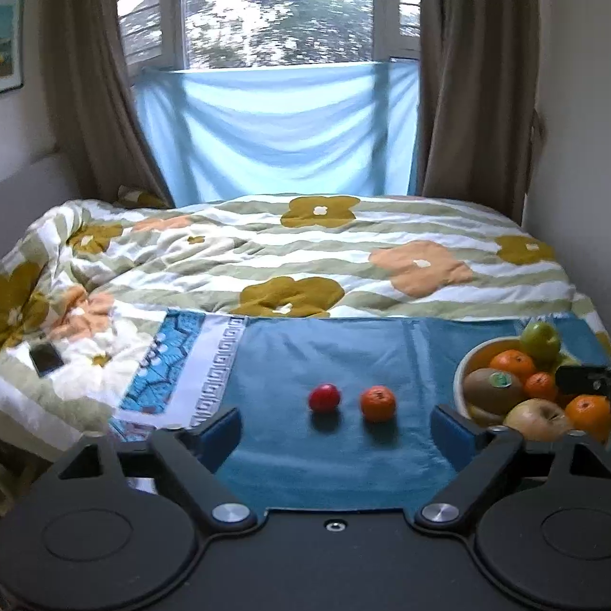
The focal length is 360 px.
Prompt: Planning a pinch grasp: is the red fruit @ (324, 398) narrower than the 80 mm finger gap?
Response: yep

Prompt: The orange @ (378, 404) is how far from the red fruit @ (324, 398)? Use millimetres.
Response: 56 mm

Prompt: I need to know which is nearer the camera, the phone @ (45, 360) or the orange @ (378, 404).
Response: the orange

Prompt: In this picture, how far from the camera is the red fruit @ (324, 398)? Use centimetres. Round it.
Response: 36 cm

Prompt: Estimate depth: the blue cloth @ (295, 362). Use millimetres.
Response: 430 mm

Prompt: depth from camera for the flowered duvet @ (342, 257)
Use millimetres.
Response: 978 mm

